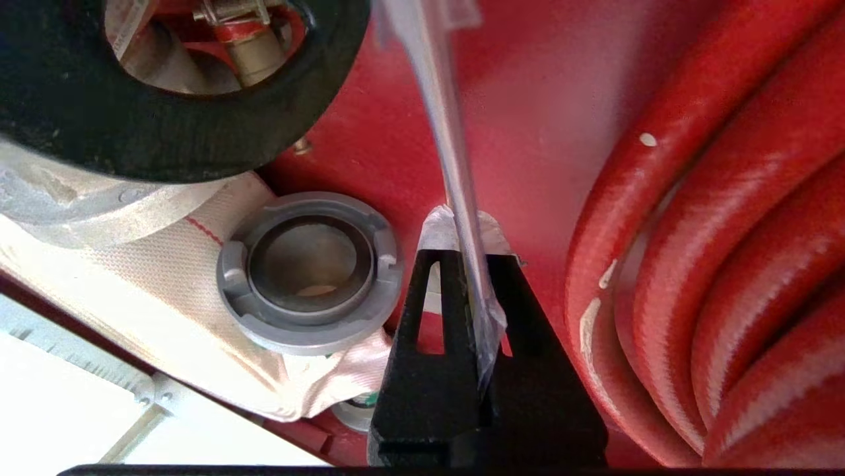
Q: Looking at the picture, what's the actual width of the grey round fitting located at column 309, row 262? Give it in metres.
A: 0.102 metres
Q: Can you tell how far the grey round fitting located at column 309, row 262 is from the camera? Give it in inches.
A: 10.5 inches
